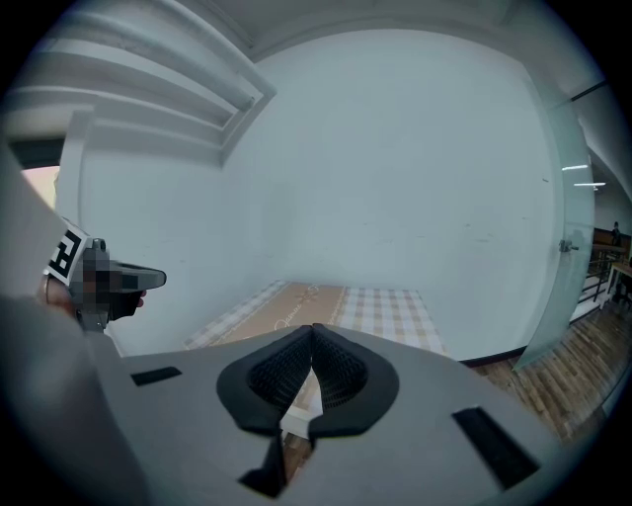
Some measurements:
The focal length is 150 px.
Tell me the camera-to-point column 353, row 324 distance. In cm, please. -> About 44.8 centimetres from the camera.
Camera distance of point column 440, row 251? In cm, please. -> Approximately 62.0 centimetres.
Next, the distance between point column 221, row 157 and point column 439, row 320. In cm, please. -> It's about 180.0 centimetres.
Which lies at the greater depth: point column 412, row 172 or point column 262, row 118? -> Point column 262, row 118 is more distant.
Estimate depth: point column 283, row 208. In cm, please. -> 83.0 centimetres, roughly.
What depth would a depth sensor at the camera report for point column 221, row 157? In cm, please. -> Somewhere near 90.0 centimetres.
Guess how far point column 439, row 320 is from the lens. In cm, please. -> It's 67.2 centimetres away.
